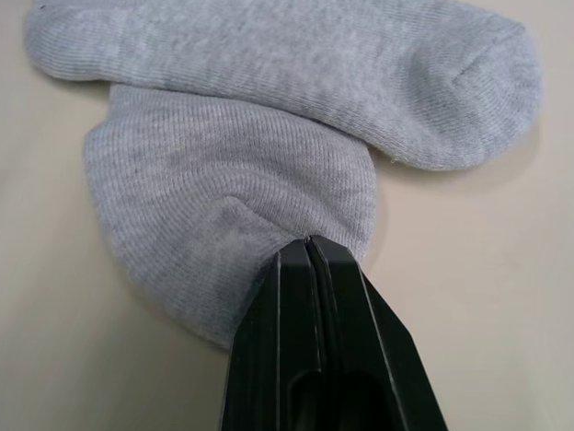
1. Of point <405, 21> and point <154, 281>, which one is farther from the camera?
point <405, 21>
2. Please verify whether the lens is less than 0.04 metres from point <499, 263>. Reply YES or NO.
NO.
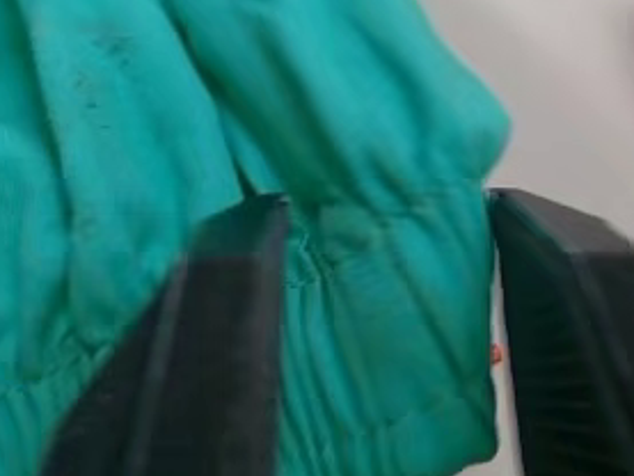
3. Of point <257, 358> and point <303, 227>, which one is farther from the camera?
point <303, 227>
4. Please verify whether the lens is less than 0.21 metres from point <390, 65>. Reply YES or NO.
YES.
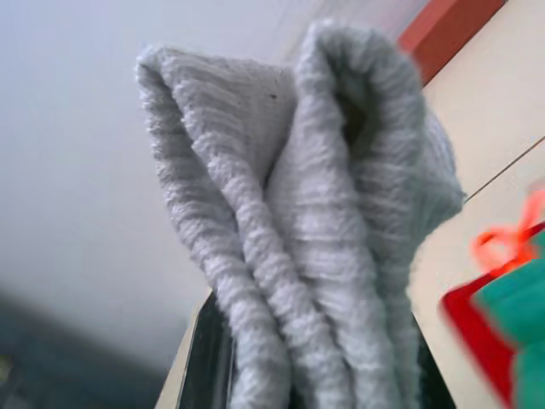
5. Of point <480, 53> and point <428, 364>, which one is farther from the camera?
point <480, 53>
6. Please verify whether the lens is less than 0.05 metres from point <336, 347>. Reply YES or NO.
NO.
